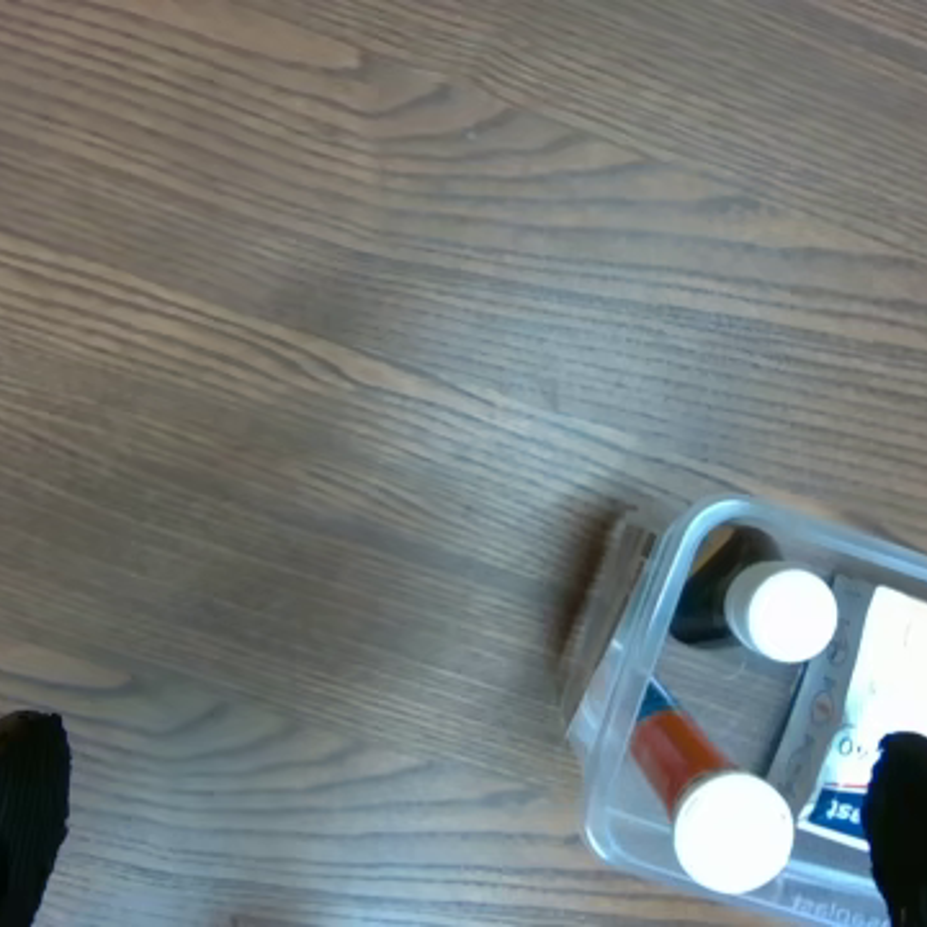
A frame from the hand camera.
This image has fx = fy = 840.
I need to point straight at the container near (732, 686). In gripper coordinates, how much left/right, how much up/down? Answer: Go 12 cm right and 19 cm down.
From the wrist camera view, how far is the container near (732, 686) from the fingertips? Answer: 32 cm away.
